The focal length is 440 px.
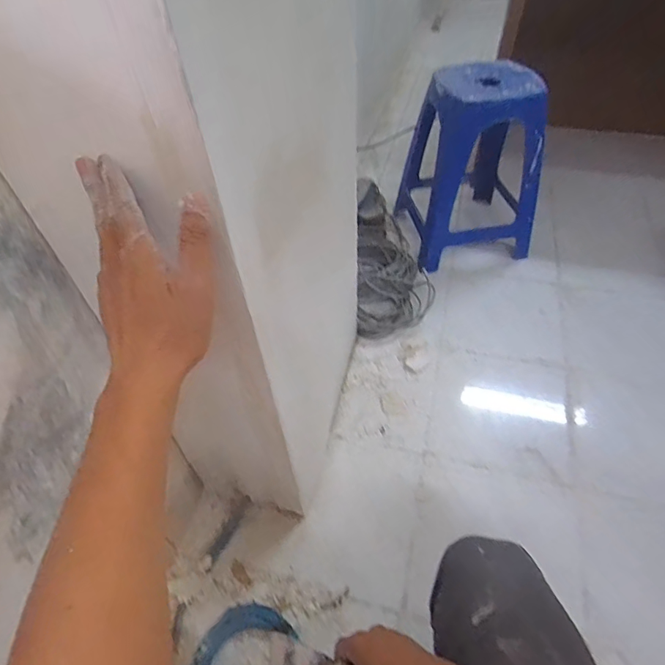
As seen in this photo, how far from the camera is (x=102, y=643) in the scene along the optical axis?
0.21 metres

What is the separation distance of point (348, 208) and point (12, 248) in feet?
1.75

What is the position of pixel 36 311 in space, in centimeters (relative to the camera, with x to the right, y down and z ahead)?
(-30.1, -2.1, 45.0)

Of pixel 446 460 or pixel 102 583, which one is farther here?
pixel 446 460

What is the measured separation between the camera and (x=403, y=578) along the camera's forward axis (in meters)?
0.80

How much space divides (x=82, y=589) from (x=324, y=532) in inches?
27.03

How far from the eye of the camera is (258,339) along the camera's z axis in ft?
1.55

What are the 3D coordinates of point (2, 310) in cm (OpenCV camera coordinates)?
(-30.9, -2.0, 41.5)

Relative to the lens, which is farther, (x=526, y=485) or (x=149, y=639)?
(x=526, y=485)

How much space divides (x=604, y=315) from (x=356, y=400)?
676 mm

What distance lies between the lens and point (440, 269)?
1.29m

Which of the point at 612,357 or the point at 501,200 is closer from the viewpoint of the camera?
the point at 612,357

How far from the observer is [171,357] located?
296 millimetres

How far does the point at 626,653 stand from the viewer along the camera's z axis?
2.348 feet

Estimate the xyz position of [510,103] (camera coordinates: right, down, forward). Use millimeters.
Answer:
(385, -494, 957)

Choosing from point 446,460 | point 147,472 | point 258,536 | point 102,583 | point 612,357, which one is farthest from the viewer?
point 612,357

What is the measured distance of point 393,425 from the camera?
99.7cm

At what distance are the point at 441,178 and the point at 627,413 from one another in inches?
28.14

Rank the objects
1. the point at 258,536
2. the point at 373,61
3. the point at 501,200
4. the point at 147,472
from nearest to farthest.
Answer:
the point at 147,472 < the point at 258,536 < the point at 501,200 < the point at 373,61

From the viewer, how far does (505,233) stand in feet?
4.14

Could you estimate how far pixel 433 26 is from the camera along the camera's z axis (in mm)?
2424

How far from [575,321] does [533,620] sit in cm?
84.0

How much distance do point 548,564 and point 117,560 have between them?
0.82 meters
